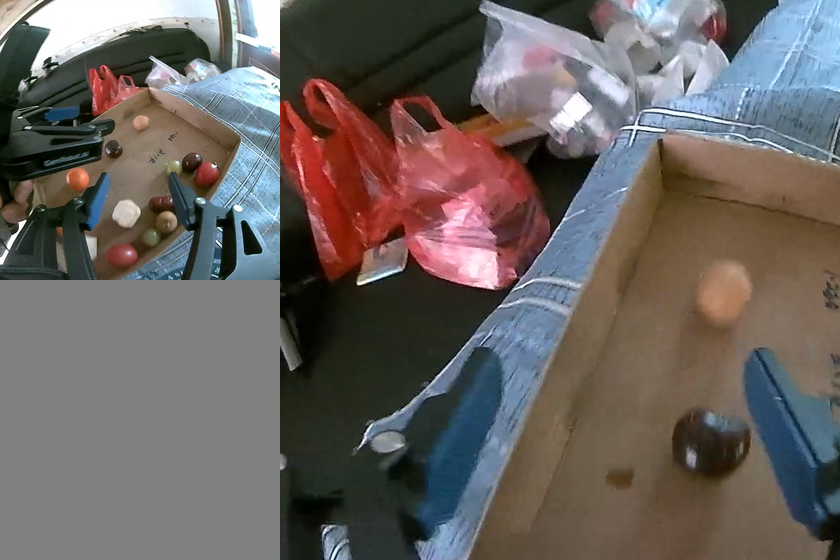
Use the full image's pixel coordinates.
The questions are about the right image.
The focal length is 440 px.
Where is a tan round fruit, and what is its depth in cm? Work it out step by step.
Pixel: (724, 294)
Edges: (713, 325), (734, 260)
Apparent span = sqrt((734 - 713)^2 + (325 - 260)^2) = 68 px
Real span: about 3.0 cm
Depth = focal length * real span / apparent span = 440 * 3.0 / 68 = 19.4 cm
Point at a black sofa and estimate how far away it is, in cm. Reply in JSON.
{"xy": [379, 43], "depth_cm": 71.7}
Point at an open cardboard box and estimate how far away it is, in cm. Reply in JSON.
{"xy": [827, 177], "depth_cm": 20.4}
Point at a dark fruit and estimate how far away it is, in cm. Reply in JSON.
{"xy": [712, 440], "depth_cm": 14.0}
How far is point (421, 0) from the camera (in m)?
0.74
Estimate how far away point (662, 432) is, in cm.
16.3
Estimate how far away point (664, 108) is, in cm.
30.3
